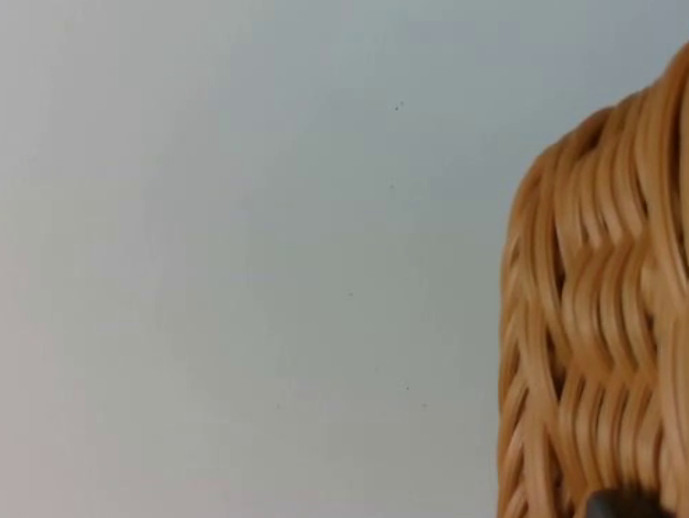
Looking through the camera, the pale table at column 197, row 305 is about 336 mm away.
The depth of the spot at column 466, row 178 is 375 mm.
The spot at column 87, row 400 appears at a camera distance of 320 mm.
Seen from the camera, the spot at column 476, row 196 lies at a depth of 374 mm.
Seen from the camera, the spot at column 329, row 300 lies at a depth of 350 mm.
